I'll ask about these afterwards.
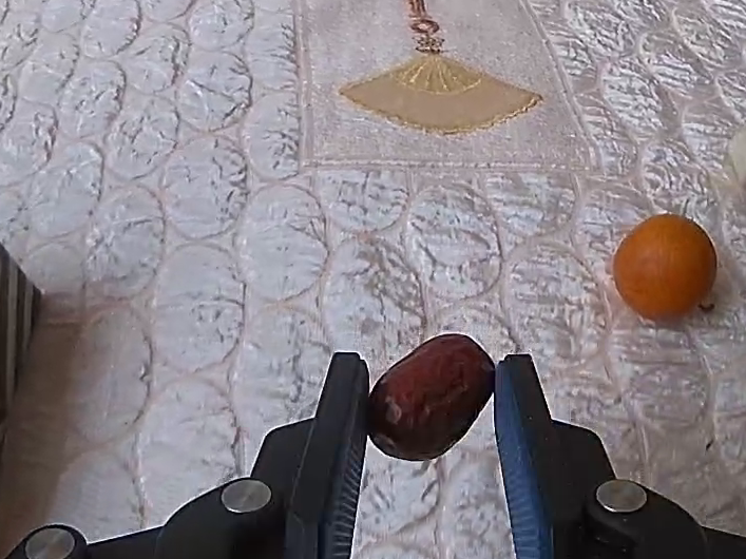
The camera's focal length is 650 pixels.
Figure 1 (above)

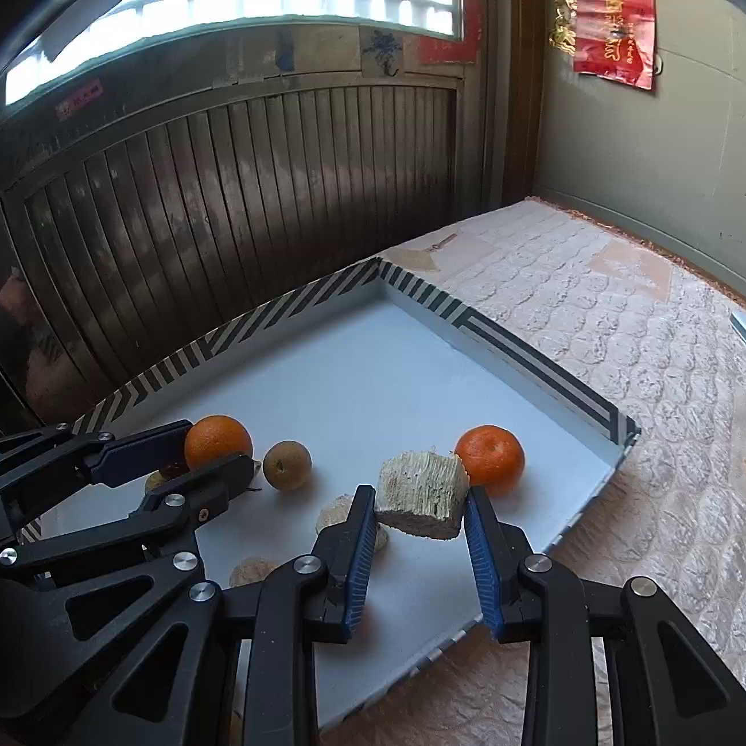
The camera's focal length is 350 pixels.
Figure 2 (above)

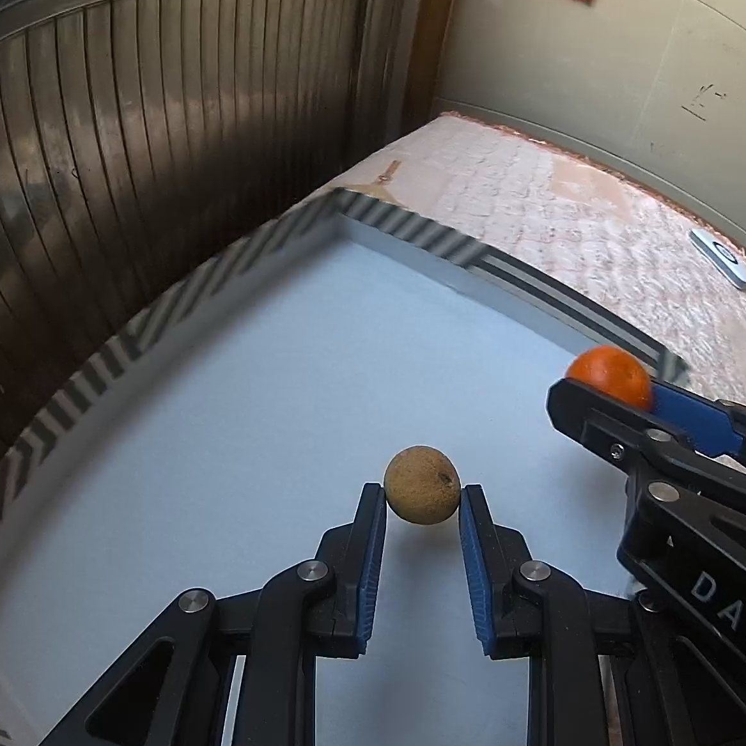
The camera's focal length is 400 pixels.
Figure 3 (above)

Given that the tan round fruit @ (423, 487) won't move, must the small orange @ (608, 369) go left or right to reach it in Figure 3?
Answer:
left
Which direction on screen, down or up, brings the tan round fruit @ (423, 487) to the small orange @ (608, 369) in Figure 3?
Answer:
up
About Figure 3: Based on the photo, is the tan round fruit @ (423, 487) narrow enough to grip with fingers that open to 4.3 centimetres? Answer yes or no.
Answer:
yes
